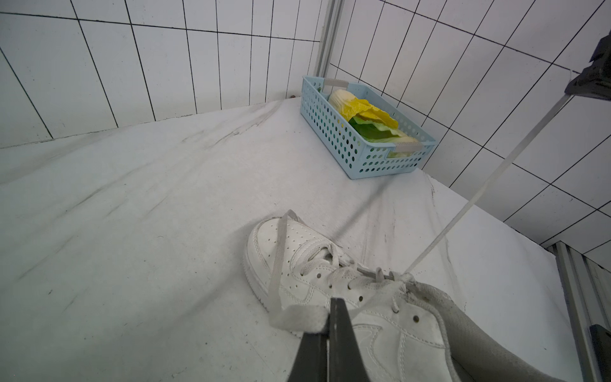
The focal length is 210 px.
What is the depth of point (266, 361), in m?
0.188
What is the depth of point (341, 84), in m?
0.554
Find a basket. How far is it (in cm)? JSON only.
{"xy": [366, 159], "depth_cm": 37.8}
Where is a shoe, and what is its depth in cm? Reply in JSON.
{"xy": [410, 322], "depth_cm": 13.9}
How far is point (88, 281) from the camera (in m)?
0.192
